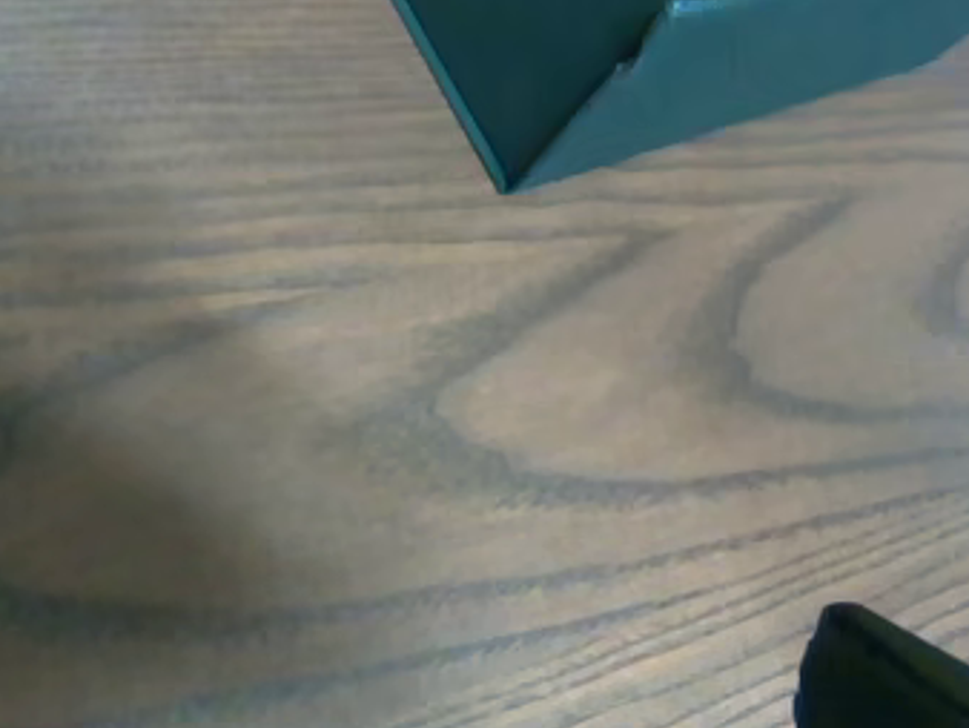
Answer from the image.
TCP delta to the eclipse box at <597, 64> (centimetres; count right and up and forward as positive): 5.6, 3.0, 15.4
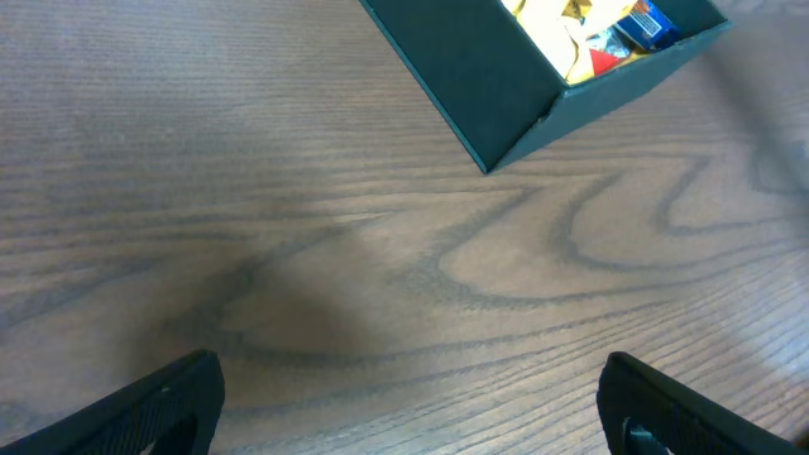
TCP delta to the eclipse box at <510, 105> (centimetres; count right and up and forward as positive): 5.8, 3.3, 16.4
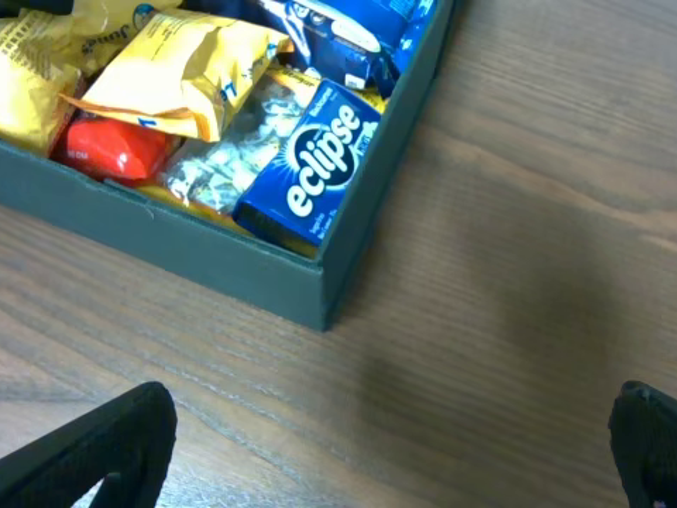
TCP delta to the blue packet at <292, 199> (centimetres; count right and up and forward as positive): -3.6, 1.8, 9.2
